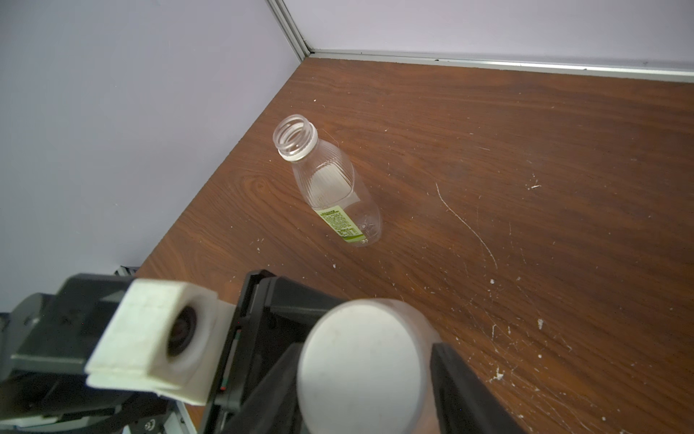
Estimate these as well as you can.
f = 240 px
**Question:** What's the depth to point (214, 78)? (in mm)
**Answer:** Approx. 586 mm.

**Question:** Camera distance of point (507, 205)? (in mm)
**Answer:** Approx. 324 mm.

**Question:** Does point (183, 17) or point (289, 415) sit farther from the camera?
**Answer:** Point (183, 17).

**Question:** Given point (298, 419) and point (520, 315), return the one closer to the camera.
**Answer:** Point (298, 419).

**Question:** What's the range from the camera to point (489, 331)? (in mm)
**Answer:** Approx. 271 mm.

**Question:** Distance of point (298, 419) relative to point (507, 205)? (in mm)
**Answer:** Approx. 336 mm.

